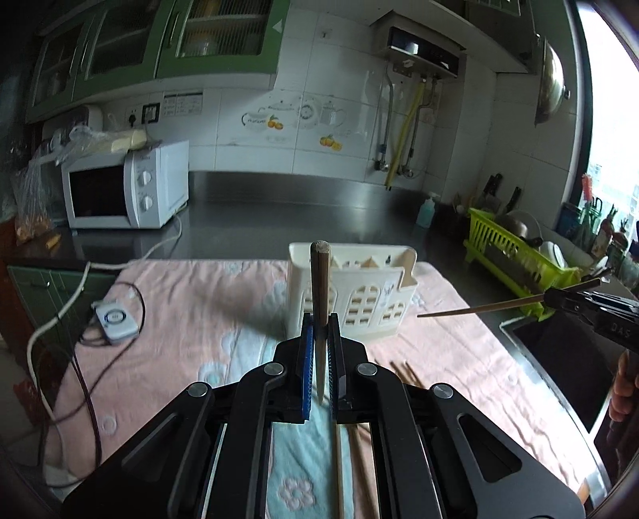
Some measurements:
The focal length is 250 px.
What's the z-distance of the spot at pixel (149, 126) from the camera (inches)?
28.6 in
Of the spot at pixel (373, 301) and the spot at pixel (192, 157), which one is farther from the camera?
The spot at pixel (192, 157)
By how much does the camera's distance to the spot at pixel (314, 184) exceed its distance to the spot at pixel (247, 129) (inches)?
6.5 in
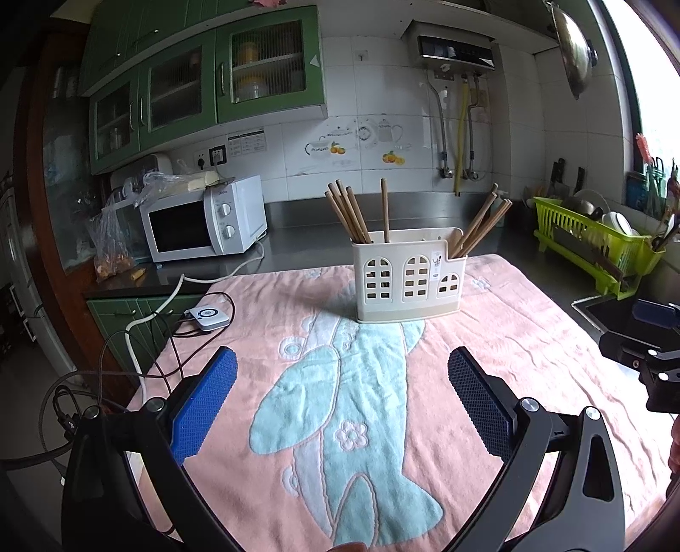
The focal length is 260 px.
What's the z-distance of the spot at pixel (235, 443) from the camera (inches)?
9.4 in
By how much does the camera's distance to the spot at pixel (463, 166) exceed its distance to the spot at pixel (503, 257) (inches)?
14.3 in
